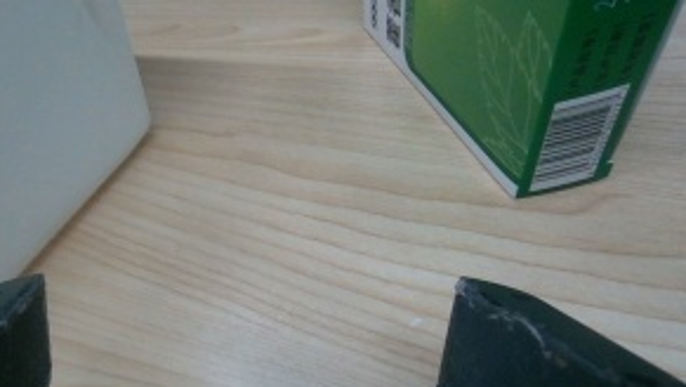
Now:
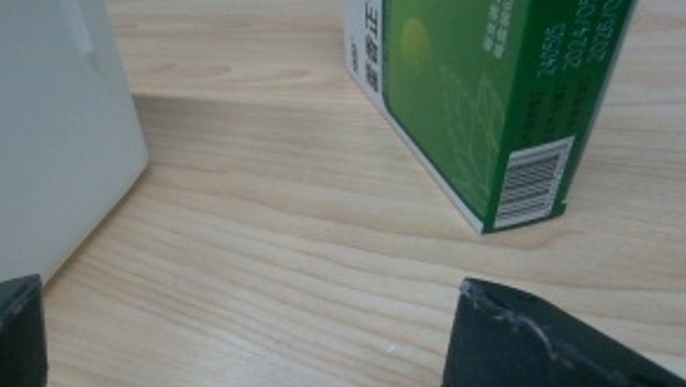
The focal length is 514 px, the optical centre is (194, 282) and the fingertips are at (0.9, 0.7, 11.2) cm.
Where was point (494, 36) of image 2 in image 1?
out of view
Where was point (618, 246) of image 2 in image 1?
[672, 210]
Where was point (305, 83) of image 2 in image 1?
[319, 42]
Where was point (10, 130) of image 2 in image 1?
out of view
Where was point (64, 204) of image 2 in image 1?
[60, 166]
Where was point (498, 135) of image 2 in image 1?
[542, 83]
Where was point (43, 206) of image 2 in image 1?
[36, 168]
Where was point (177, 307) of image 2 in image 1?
[181, 277]
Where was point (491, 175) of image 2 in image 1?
[531, 130]
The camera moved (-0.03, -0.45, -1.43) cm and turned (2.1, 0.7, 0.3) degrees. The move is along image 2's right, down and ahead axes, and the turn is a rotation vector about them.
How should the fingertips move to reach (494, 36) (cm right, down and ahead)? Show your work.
Same point in image 1: out of view, so can't triangulate
Estimated depth: about 14.1 cm
Right of the camera = (x - centre x) * depth / focal length = (494 - 194) * 14.1 / 514 = 8.2 cm
Down from the camera = (y - centre y) * depth / focal length = (36 - 282) * 14.1 / 514 = -6.7 cm
Offset = (right, down, depth) - fingertips = (8.2, -6.7, 14.1) - (0.9, 0.7, 11.2) = (7.3, -7.4, 2.9) cm
Between the fingers? no
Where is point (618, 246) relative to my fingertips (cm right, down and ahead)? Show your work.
Same point in image 1: (672, 210)
Lens distortion: small
Without the rotation = (672, 210) rotated by (-2.1, -0.7, -0.3) degrees = (658, 227)
Parallax in x = 658 - 618 = 40 px
Pixels from centre = 658 - 194 = 464 px
Depth = (focal length * move right - pixels from centre * move ahead) / parallax = (514 * (-0.03) - 464 * (-1.43)) / 40 = (-15.42 - (-663.52)) / 40 = 648.1 / 40 = 16.2 cm
Right of the camera = (x - centre x) * depth / focal length = (618 - 194) * 16.2 / 514 = 13.4 cm
Down from the camera = (y - centre y) * depth / focal length = (246 - 282) * 16.2 / 514 = -1.1 cm
Offset = (right, down, depth) - fingertips = (13.4, -1.1, 16.2) - (0.9, 0.7, 11.2) = (12.5, -1.8, 5.0) cm
Between the fingers? no
